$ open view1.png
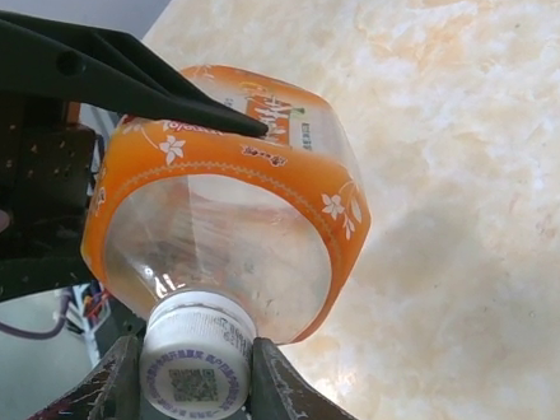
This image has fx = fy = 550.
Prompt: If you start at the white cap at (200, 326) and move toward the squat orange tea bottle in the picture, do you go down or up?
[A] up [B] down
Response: [A] up

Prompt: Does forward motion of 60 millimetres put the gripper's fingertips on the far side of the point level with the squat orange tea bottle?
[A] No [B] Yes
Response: [B] Yes

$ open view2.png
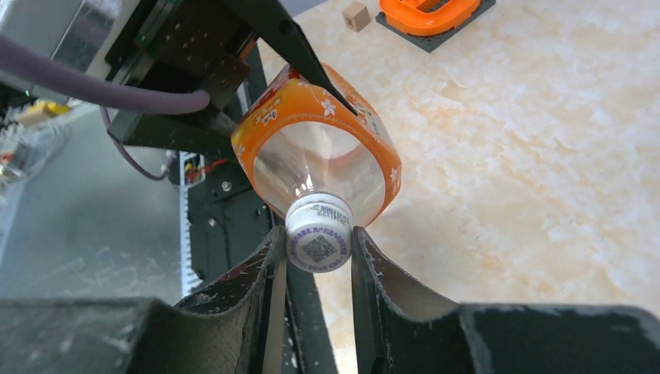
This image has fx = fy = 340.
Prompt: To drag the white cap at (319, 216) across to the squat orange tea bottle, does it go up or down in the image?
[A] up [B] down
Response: [A] up

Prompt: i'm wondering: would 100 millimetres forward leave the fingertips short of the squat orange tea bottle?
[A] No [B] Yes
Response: [A] No

